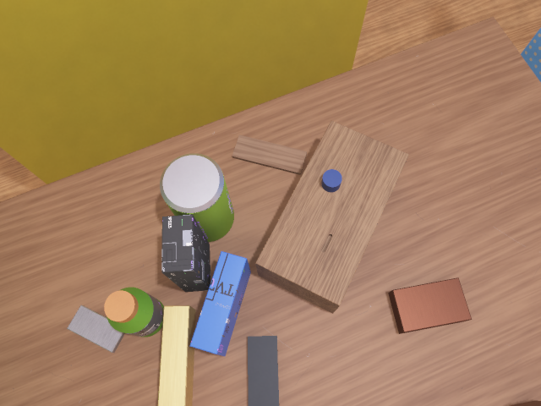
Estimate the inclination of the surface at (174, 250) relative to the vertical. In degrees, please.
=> 90 degrees
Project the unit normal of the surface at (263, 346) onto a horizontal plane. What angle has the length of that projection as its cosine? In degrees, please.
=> 90 degrees
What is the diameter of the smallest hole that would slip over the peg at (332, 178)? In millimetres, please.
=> 21 millimetres
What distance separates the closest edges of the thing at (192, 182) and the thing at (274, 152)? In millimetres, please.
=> 54 millimetres
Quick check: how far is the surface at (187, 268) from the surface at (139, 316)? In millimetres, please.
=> 79 millimetres
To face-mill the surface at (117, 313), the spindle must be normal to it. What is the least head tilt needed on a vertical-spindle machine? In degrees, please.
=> 0 degrees
